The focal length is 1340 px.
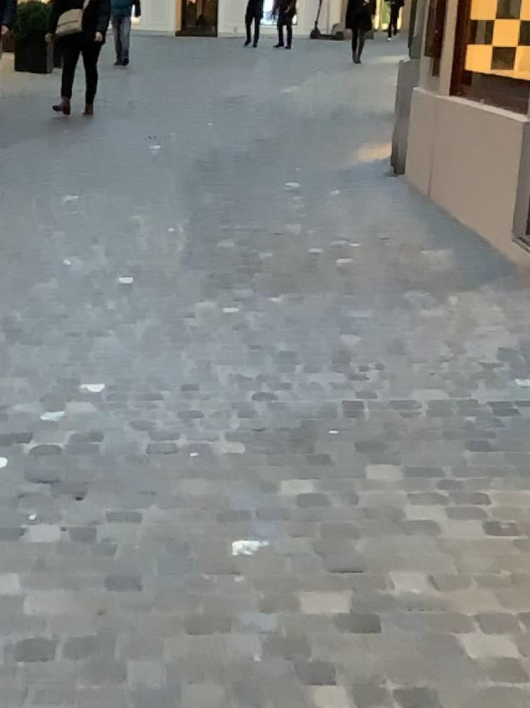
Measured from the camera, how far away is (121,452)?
3762mm

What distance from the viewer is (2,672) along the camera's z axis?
8.34ft

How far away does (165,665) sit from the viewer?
258 cm

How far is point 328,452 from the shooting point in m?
3.78

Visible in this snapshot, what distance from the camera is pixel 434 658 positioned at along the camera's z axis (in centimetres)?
262

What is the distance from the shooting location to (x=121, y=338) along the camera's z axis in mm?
4858

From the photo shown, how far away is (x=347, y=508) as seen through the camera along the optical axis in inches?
133
